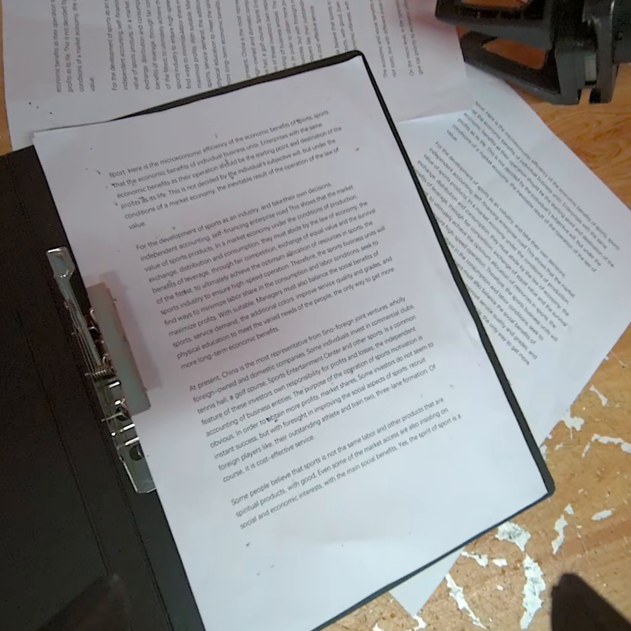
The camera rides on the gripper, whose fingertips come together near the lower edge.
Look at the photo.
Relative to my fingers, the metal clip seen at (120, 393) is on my left.
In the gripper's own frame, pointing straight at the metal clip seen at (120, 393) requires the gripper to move down.
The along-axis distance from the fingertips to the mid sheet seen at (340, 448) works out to 5.8 inches.
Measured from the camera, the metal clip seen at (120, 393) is 9.7 inches away.
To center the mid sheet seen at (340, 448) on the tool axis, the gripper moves 0.3 inches right and 3.1 inches down.
